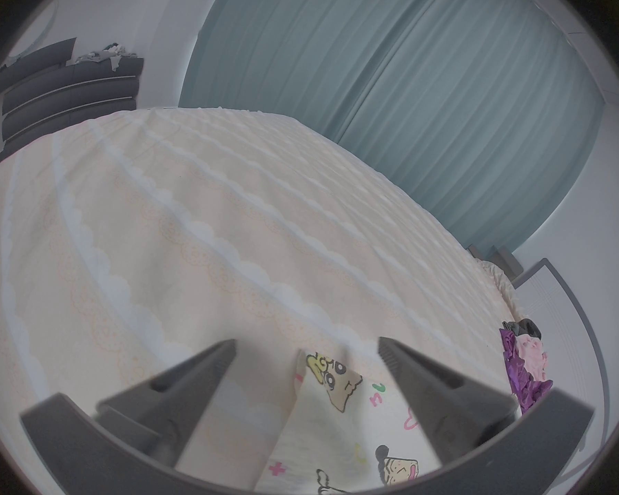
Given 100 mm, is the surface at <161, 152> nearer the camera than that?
No
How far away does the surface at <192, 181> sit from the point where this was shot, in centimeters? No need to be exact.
The camera is 17 cm from the surface at <192, 181>.
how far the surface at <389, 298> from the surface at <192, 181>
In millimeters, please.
About 256 mm, straight-line.
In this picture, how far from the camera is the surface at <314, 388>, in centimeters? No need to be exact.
It's roughly 9 cm from the lens.
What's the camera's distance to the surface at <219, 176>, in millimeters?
Depth: 194 mm.
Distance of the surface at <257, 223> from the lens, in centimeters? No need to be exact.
17 cm.
